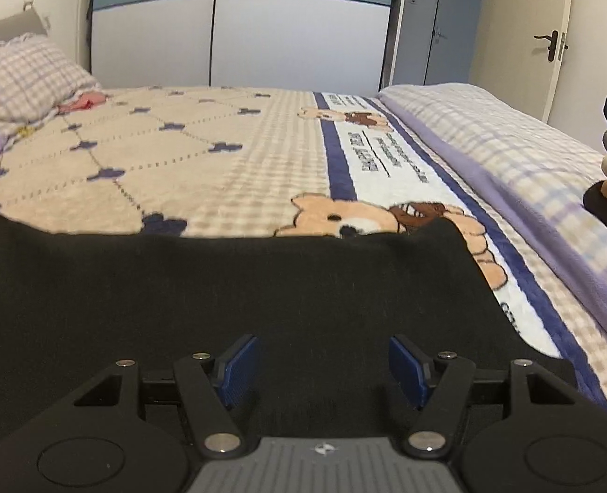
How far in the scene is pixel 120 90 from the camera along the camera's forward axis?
3.888 feet

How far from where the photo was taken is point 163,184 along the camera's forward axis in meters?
0.43

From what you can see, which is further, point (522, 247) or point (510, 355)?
point (522, 247)

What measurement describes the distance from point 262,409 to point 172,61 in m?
1.87

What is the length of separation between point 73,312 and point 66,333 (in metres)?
0.02

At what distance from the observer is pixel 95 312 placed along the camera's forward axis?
0.699 ft

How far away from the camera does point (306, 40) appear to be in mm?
1498

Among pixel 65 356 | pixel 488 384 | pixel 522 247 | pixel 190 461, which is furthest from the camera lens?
pixel 522 247

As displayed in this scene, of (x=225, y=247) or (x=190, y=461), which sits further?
(x=225, y=247)

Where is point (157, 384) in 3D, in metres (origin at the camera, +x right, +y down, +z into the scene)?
(-0.040, 0.037, 0.082)

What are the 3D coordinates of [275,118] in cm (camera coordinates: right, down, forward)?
(-6.7, -30.2, 78.1)

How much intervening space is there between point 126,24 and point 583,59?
7.926 feet

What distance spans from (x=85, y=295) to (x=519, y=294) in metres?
0.37

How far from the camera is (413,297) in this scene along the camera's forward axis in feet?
0.78

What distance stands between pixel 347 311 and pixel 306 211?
0.18 metres

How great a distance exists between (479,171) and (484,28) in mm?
2256

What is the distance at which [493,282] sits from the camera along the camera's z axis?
0.29 m

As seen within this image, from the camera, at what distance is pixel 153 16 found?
140.1cm

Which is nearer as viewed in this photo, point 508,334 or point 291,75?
point 508,334

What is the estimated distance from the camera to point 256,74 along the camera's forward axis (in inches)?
62.80

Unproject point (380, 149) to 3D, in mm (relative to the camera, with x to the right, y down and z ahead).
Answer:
(146, -187, 633)

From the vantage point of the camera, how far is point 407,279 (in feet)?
0.83

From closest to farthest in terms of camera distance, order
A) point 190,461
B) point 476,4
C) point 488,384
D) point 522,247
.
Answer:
1. point 190,461
2. point 488,384
3. point 522,247
4. point 476,4
